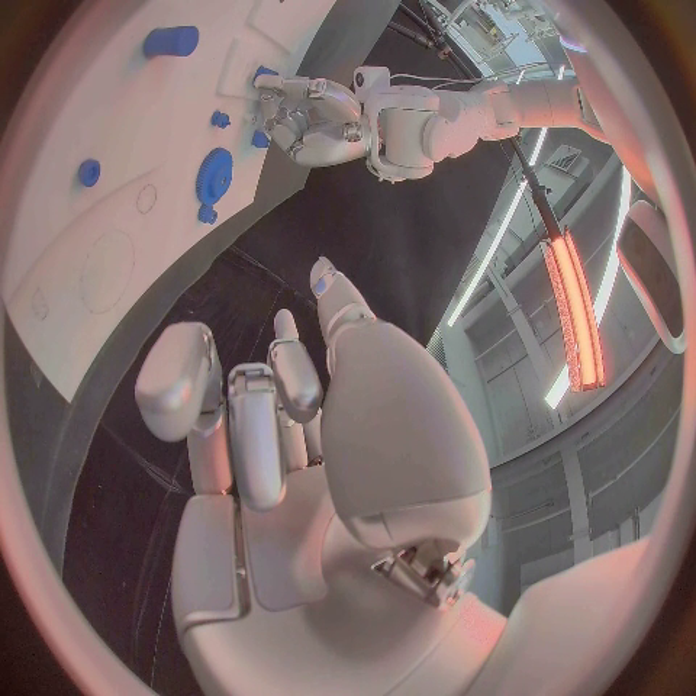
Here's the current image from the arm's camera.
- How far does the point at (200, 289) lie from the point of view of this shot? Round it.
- roughly 27 inches
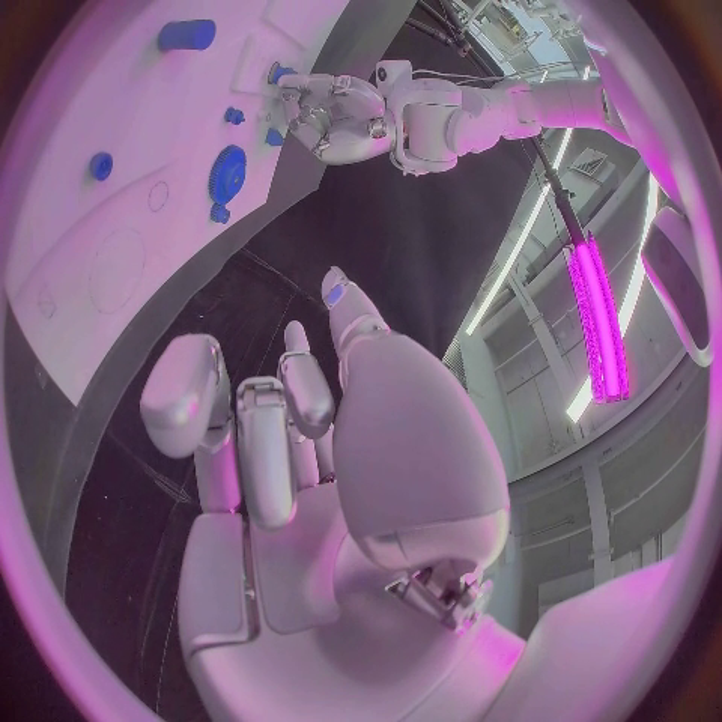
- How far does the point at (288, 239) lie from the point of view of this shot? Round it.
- roughly 37 inches
